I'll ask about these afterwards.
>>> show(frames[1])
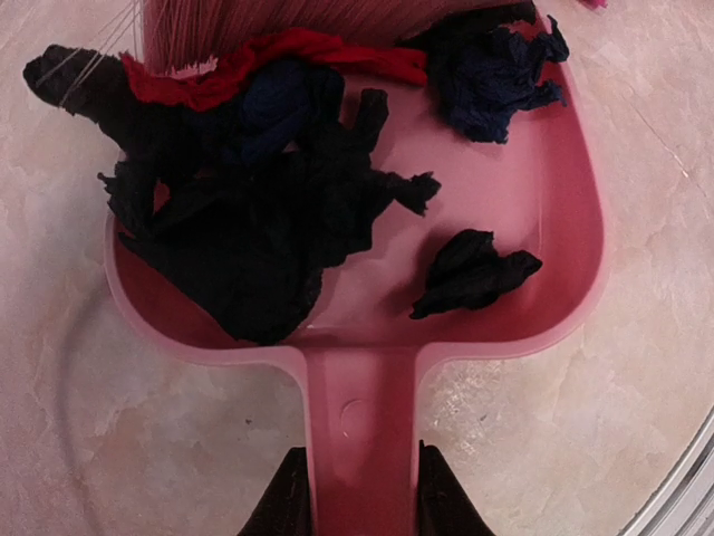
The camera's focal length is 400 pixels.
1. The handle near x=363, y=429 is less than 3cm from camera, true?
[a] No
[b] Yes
a
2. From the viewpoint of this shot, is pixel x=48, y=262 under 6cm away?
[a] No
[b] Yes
a
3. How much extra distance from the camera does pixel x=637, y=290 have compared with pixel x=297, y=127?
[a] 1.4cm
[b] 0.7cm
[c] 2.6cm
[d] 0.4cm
c
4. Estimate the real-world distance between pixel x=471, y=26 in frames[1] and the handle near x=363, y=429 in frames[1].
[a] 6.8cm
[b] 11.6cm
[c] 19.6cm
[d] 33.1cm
b
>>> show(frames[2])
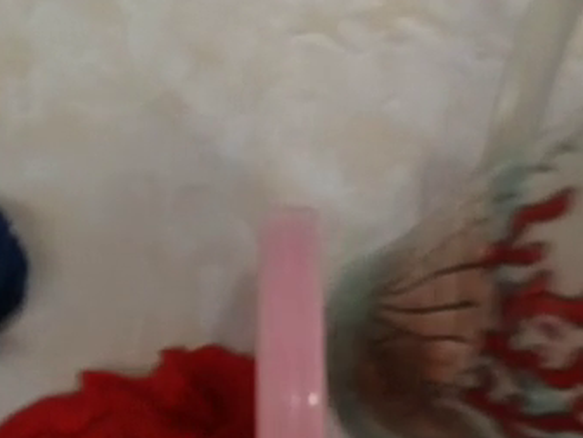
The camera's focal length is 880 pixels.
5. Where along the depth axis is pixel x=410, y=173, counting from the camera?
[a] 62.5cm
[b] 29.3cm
b
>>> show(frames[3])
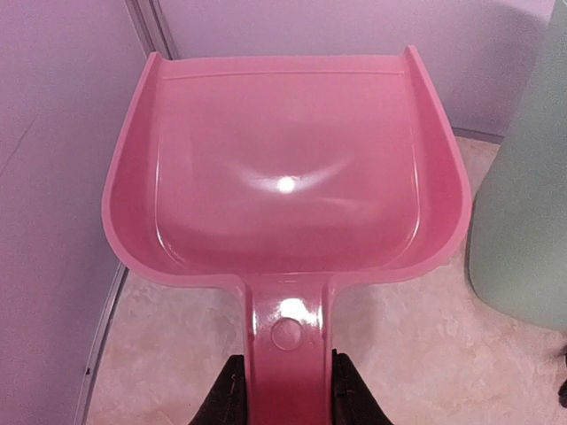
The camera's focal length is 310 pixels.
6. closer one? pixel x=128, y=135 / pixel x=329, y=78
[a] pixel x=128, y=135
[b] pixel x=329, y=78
a
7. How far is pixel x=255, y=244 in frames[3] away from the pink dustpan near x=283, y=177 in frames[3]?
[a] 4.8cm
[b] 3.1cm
b
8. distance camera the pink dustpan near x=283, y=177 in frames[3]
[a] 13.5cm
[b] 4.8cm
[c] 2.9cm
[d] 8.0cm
a
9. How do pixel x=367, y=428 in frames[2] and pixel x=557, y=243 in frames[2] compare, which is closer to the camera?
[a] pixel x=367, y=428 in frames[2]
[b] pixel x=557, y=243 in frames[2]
b
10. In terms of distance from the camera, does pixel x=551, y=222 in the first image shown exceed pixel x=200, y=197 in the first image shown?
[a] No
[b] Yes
b
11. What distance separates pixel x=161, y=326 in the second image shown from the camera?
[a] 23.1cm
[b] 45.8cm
a
